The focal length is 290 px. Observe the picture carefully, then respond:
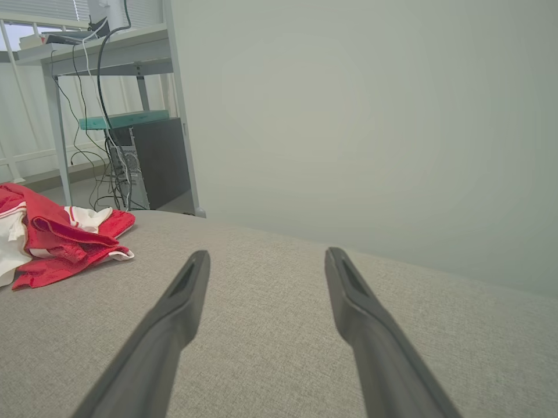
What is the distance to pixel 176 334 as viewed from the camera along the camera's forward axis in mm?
71

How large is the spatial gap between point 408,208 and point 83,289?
23.17 inches

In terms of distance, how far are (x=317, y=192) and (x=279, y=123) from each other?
184 millimetres

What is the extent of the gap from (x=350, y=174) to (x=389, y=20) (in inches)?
11.13

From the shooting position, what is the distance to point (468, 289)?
0.32m

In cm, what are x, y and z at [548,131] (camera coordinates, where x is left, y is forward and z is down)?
(-43.1, 47.6, -12.4)

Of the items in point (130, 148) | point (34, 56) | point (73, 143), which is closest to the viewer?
point (34, 56)

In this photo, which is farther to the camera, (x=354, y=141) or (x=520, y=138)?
(x=354, y=141)

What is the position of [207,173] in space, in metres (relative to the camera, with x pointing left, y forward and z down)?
(0.216, 0.858, -0.104)

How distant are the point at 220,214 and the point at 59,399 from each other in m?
0.71

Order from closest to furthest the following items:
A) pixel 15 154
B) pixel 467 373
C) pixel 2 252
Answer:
1. pixel 467 373
2. pixel 2 252
3. pixel 15 154

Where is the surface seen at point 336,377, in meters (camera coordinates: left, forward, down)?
(-0.043, 0.204, 0.125)

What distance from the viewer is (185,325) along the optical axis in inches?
2.91

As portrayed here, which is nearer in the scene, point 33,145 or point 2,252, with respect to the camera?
point 2,252

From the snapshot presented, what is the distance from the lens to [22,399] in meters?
0.19

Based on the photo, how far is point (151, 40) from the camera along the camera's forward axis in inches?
33.27

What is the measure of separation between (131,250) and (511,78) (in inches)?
25.36

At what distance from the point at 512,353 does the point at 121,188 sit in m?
1.70

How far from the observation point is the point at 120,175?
151.2cm

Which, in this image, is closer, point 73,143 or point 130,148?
point 130,148

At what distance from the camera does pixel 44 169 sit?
212.4cm

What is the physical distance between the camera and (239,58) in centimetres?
68.7

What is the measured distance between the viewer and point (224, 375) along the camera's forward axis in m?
0.20
